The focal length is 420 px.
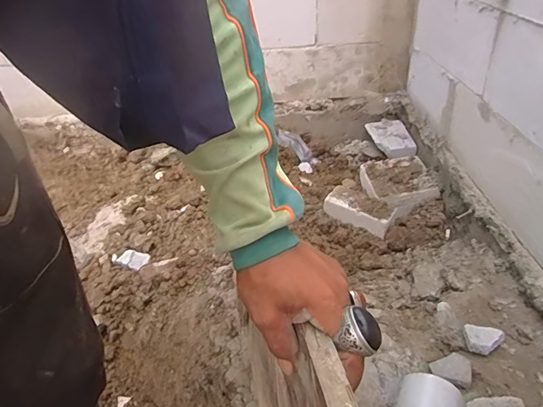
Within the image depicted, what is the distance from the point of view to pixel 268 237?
359 millimetres

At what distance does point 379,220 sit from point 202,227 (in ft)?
1.608

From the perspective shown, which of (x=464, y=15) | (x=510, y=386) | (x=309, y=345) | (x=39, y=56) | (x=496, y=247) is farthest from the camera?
(x=464, y=15)

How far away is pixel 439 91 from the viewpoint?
1272 mm

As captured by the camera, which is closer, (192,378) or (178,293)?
(192,378)

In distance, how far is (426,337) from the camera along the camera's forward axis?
806 millimetres

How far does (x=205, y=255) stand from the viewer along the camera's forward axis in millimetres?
1063

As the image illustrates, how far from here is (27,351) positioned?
0.460m

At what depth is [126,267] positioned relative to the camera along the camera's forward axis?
104.8cm

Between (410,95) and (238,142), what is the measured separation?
1365 mm

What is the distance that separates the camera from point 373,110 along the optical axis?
5.345ft

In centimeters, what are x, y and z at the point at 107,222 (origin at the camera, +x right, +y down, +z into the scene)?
(-47.6, 5.6, 122.2)

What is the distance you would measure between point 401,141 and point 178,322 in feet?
3.391

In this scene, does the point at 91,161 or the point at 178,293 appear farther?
the point at 91,161

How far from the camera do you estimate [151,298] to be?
0.991 m

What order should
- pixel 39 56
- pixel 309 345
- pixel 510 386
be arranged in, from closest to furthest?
pixel 39 56, pixel 309 345, pixel 510 386

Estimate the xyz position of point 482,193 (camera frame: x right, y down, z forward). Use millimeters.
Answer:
(514, -23, 1028)

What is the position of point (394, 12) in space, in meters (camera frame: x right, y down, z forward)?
(0.416, -0.647, 1.427)

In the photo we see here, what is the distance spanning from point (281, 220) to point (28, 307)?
29.6 cm

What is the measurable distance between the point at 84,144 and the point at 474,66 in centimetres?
138.8

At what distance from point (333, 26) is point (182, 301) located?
42.17 inches

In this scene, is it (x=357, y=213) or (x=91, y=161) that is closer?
(x=357, y=213)

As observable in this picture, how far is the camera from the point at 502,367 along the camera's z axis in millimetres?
735
